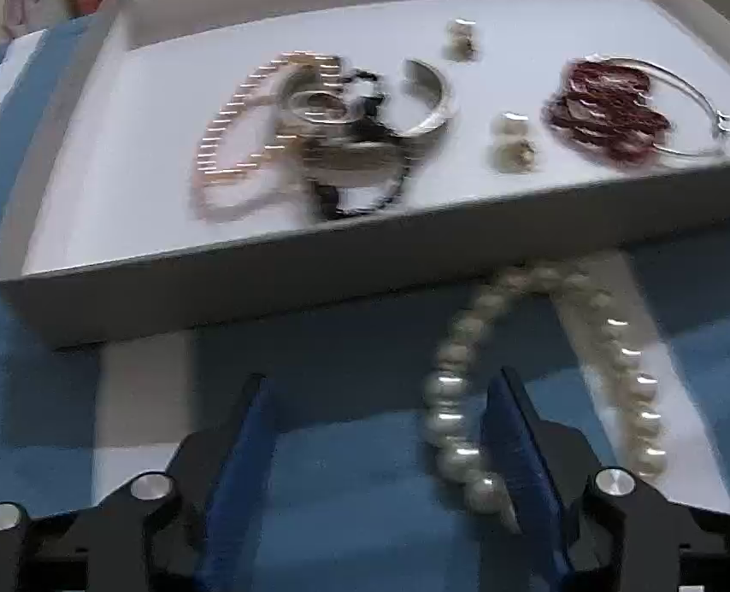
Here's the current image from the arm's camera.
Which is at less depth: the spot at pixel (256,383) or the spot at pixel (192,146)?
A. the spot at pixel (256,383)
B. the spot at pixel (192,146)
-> A.
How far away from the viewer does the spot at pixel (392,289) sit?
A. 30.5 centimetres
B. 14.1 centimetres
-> B.
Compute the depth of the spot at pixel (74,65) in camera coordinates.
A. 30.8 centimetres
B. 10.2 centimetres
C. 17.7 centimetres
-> C.
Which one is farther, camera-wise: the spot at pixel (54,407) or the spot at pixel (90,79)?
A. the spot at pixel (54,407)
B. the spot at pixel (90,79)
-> B.
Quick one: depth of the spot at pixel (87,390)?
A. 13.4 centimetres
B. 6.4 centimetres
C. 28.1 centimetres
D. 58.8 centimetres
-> A.
